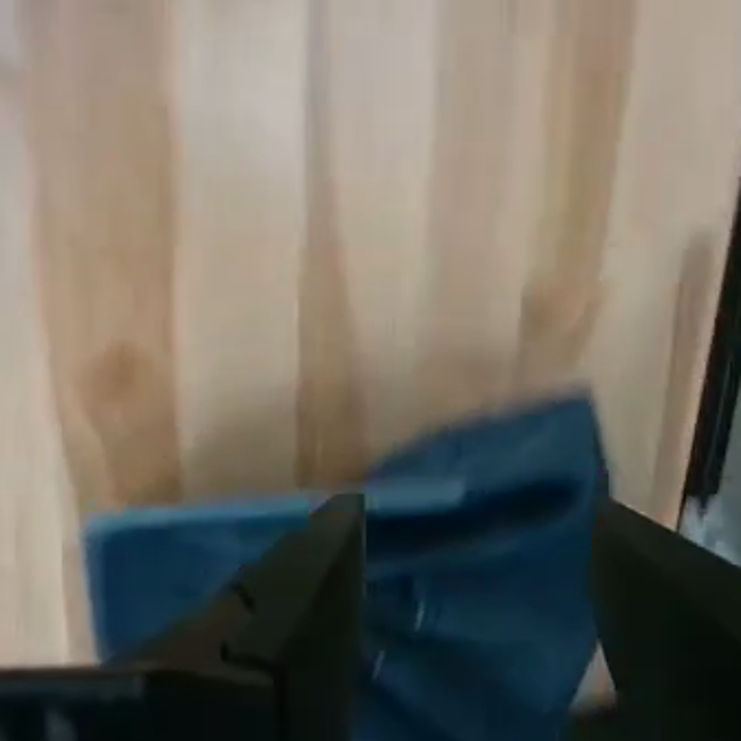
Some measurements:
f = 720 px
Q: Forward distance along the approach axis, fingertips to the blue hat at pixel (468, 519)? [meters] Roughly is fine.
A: 0.12 m
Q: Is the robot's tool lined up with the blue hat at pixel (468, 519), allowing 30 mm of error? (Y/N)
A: N
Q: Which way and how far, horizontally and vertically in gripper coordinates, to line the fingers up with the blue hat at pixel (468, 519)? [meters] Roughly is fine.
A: 0.01 m right, 0.07 m down
